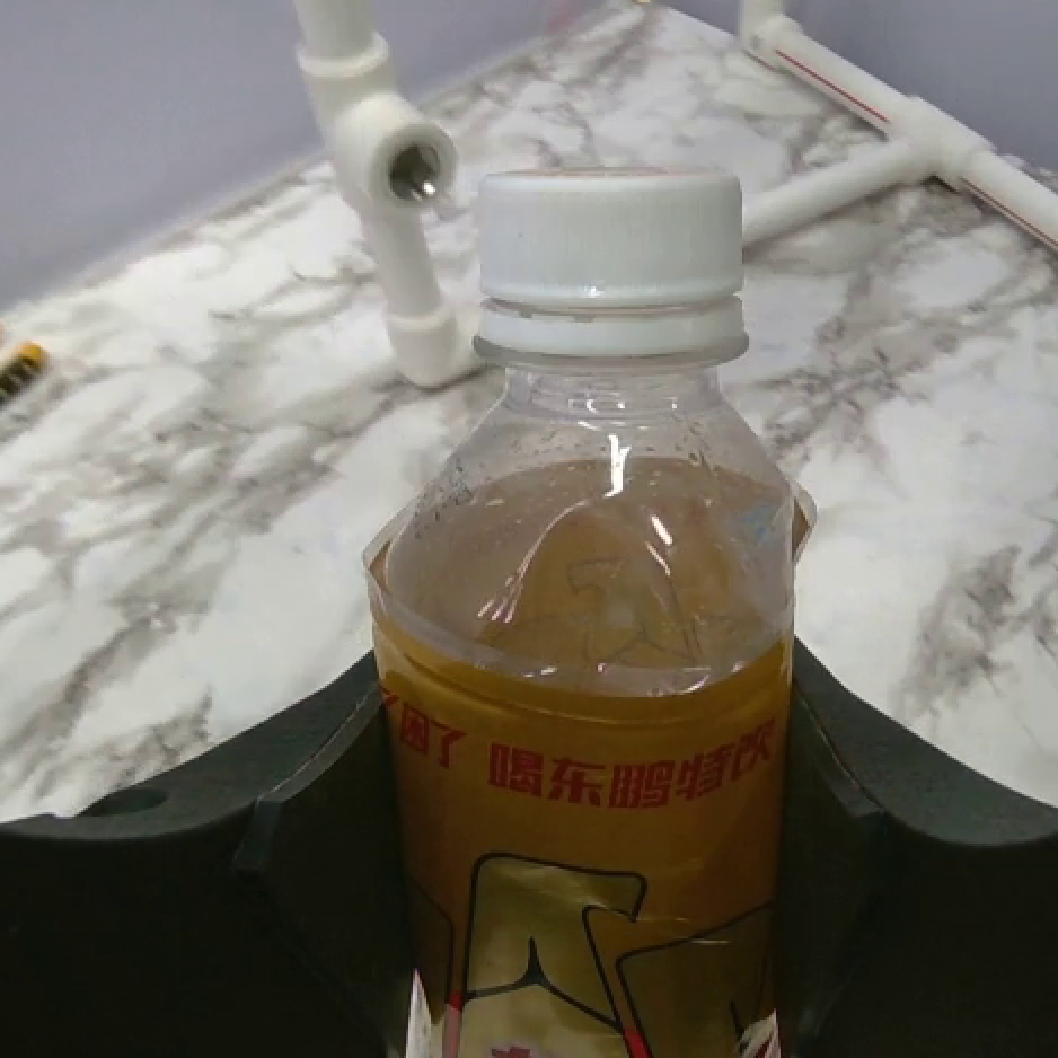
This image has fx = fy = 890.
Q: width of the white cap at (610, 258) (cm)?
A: Approx. 2 cm
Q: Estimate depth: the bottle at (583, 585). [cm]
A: Approx. 9 cm
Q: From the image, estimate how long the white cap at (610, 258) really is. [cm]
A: Approx. 3 cm
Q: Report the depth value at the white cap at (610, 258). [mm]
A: Approx. 88 mm
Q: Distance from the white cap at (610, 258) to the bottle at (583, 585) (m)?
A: Approx. 0.03 m
